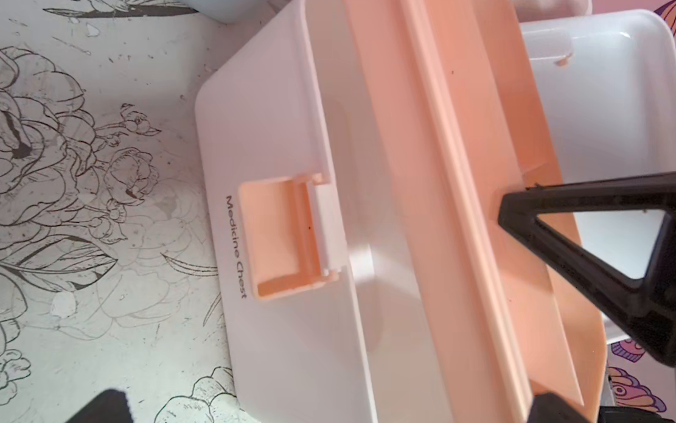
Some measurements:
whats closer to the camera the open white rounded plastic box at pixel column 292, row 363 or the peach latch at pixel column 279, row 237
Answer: The peach latch, I think.
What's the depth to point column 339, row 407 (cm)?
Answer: It's 17.6 centimetres away.
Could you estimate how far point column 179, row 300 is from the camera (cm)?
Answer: 24.4 centimetres from the camera.
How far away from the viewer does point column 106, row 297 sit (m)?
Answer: 0.218 metres.
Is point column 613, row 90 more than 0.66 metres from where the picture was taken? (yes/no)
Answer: no
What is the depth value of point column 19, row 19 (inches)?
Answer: Close to 8.1 inches.
